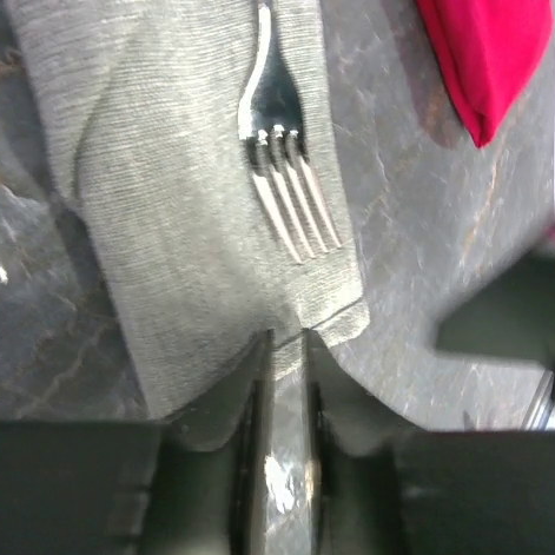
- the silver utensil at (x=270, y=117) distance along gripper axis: 1.6 inches
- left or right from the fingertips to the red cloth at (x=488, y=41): Right
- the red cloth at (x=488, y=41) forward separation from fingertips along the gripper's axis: 6.6 inches
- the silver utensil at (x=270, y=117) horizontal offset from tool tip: Left by 0.2 inches
